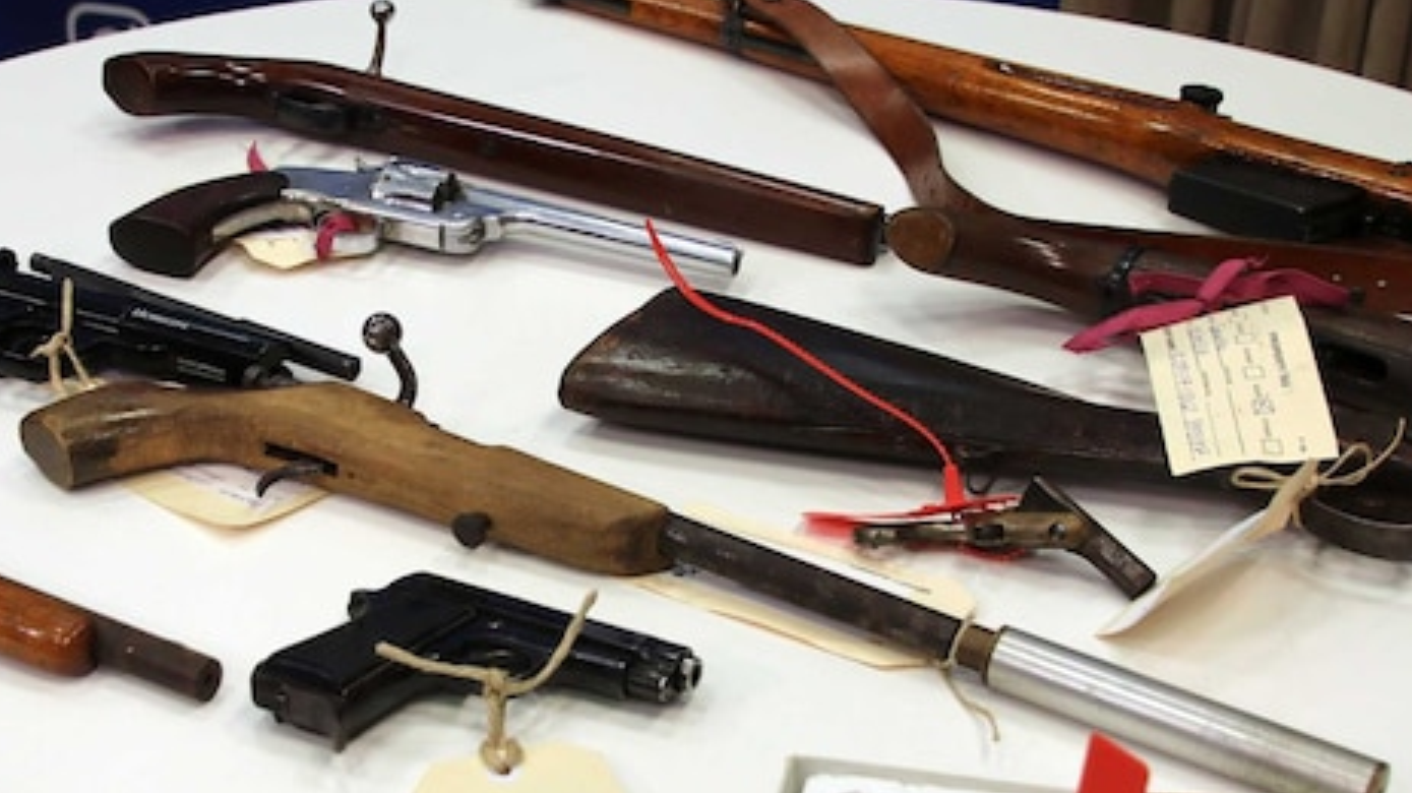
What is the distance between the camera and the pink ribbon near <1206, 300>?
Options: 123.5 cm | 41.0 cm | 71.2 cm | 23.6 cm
123.5 cm
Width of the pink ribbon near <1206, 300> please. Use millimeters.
15 mm
